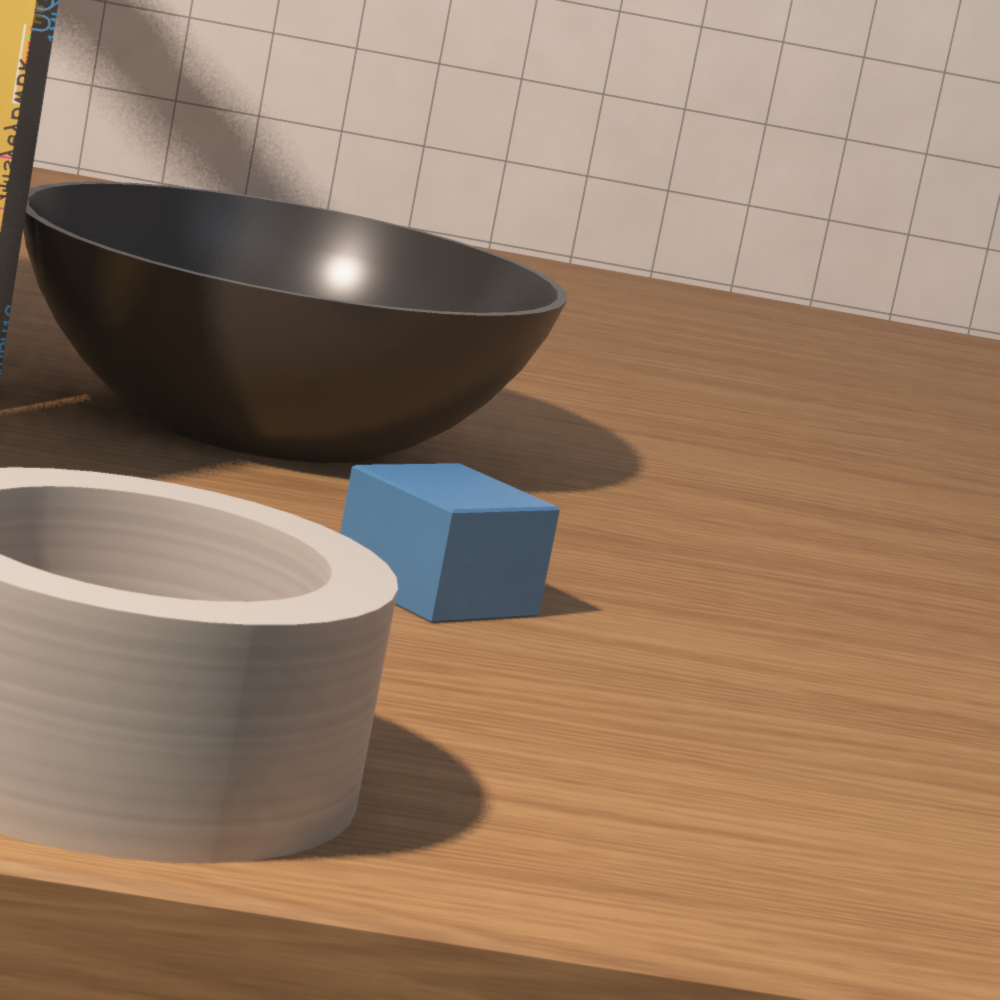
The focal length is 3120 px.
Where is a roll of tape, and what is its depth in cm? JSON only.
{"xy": [177, 679], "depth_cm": 58.0}
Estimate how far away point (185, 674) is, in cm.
58.0
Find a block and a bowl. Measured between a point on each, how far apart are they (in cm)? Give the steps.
Block: pixel (453, 539), depth ≈ 78.0 cm
Bowl: pixel (278, 341), depth ≈ 87.5 cm
Gap in the image plane ≈ 7.4 cm
Depth gap = 87.5 - 78.0 = 9.5 cm
Total distance = √(gap in the image plane² + depth gap²) = √(7.4² + 9.5²) = 12.0 cm
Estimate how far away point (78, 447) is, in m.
0.893
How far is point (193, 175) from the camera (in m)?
1.382
